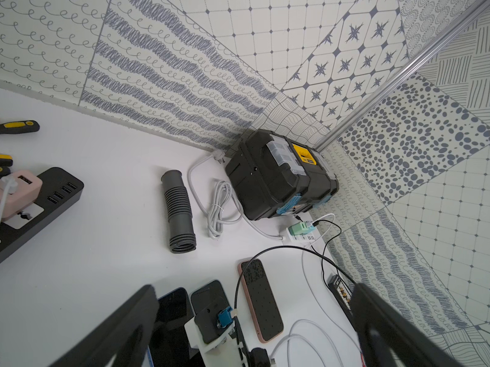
Robot hand: nearer to the pink-cased phone at x=260, y=301 or to the pink adapter at x=18, y=190? -> pink adapter
Which side of the fingers is the black power strip at x=43, y=196 on, and how far over, in inches? Leave out the unit. Use signs: + is left. -> 10.6
Along the approach vector, what's the offset from the TCP to the black power strip at x=43, y=196, in inches? Leave out the unit. -> 6.4
